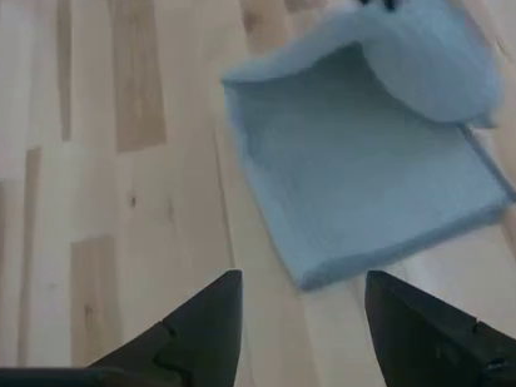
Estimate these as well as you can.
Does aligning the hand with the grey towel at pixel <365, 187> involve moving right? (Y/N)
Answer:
Y
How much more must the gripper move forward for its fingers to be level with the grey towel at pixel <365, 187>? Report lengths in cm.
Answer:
21.1
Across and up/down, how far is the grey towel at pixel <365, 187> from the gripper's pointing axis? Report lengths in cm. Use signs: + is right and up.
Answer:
(6.7, -3.6)
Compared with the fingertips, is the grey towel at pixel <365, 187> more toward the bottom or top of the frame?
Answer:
top
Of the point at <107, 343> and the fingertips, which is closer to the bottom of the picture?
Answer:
the point at <107, 343>
